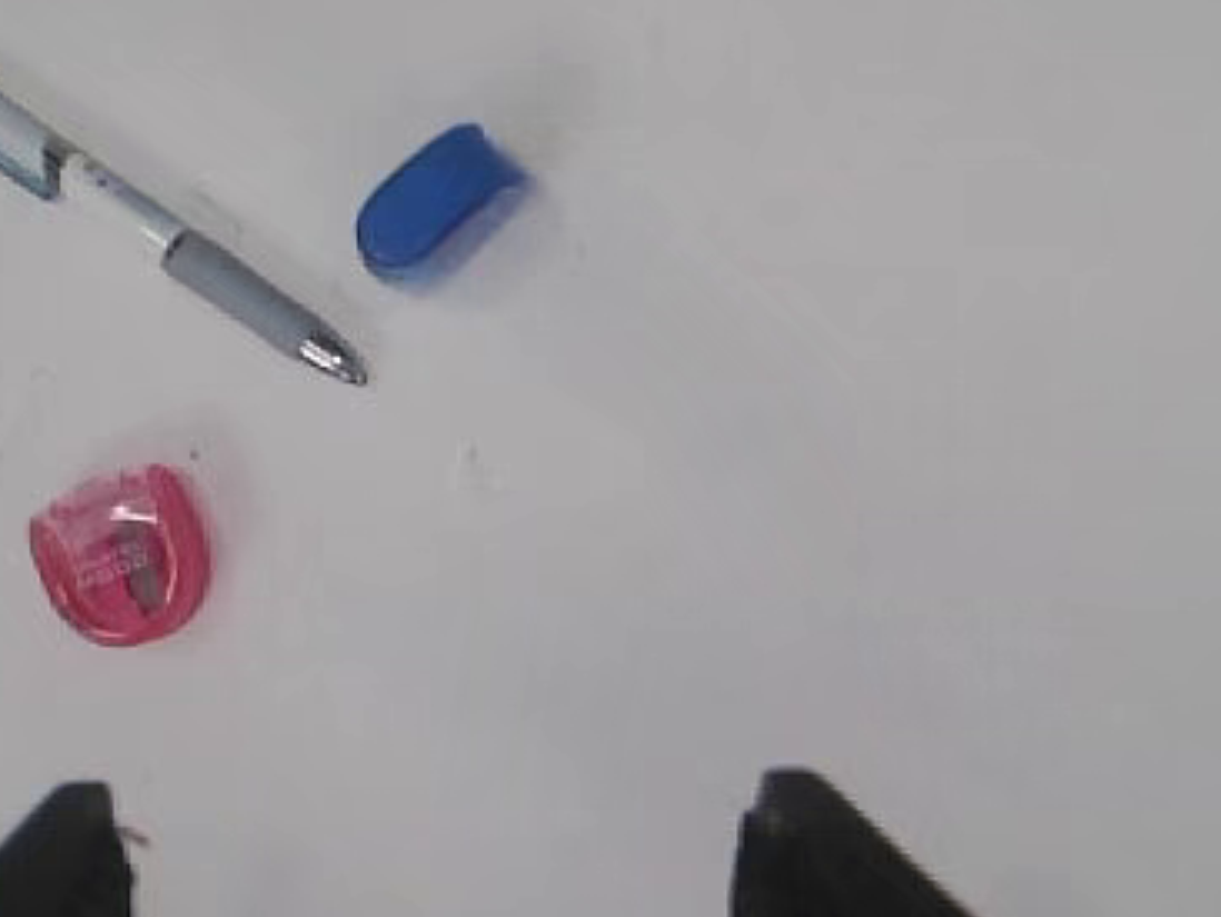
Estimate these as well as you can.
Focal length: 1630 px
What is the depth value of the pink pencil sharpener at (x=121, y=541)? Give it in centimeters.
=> 38.3
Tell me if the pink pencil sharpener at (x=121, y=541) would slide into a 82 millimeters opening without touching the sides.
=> Yes.
